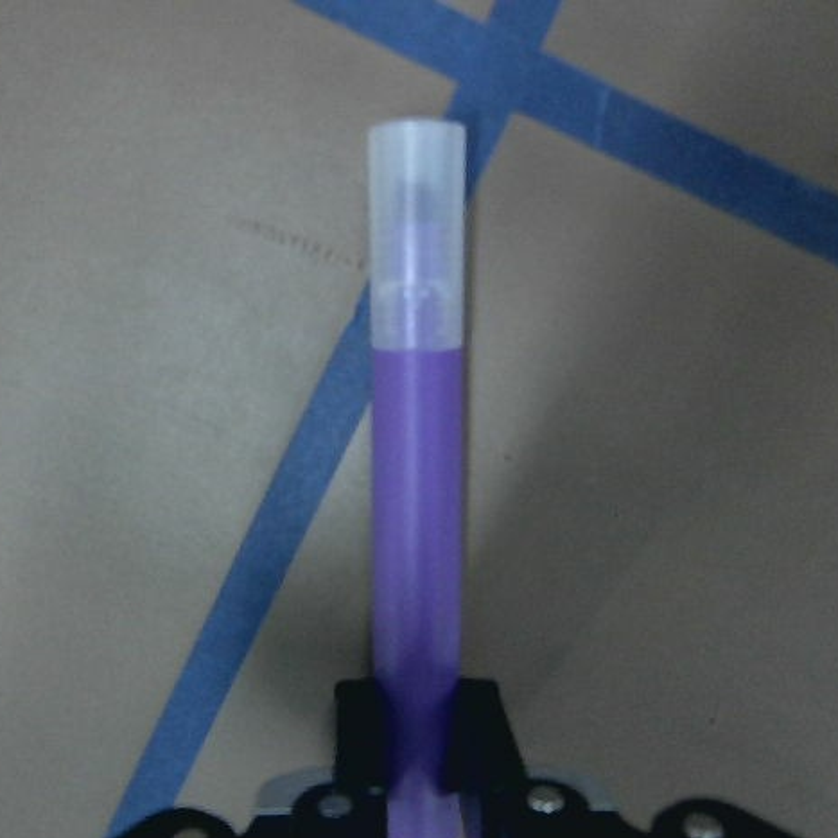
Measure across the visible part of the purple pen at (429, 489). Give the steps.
Actual size ≈ 1.6 cm
Edges: (374, 489), (462, 489)
Size in the image = 462 − 374 = 88 px
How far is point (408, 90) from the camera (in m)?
0.142
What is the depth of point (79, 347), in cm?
15.8
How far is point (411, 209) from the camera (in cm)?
13.7
